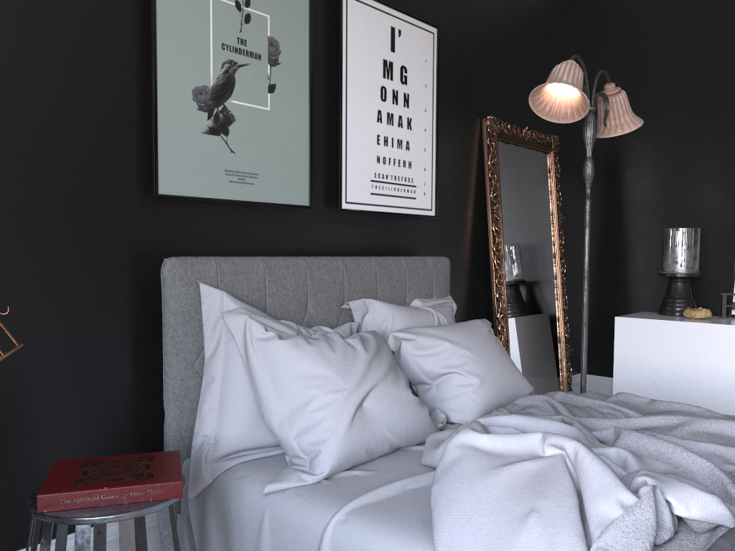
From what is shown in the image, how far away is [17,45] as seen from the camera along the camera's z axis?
204 cm

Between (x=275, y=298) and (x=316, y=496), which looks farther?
(x=275, y=298)

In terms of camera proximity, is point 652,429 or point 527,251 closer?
point 652,429

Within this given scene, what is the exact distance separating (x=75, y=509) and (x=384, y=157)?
89.0 inches

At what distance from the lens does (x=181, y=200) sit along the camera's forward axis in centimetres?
250

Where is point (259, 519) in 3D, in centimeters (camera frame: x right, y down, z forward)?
(-34, 73, 200)

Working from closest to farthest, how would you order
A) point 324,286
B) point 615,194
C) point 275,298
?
1. point 275,298
2. point 324,286
3. point 615,194

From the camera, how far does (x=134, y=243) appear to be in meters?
2.36

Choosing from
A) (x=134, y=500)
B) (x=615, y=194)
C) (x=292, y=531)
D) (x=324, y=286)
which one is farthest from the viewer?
(x=615, y=194)

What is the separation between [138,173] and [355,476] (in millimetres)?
1349

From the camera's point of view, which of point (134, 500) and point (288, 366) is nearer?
point (134, 500)

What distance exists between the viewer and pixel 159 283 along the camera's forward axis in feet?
8.02

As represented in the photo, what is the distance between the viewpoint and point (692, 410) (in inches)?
98.9

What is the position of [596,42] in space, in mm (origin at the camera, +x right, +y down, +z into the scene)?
(1834, -1971, 5107)

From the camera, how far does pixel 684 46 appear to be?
184 inches

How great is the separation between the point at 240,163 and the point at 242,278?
1.62 feet

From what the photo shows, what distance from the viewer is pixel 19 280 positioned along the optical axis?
207cm

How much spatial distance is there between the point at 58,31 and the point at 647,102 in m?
4.22

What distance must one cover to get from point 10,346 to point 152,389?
0.54 meters

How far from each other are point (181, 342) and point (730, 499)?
1804 mm

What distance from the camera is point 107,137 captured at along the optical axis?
227cm

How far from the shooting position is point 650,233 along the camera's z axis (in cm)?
488

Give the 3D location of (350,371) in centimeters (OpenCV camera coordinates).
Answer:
(-6, 29, 225)
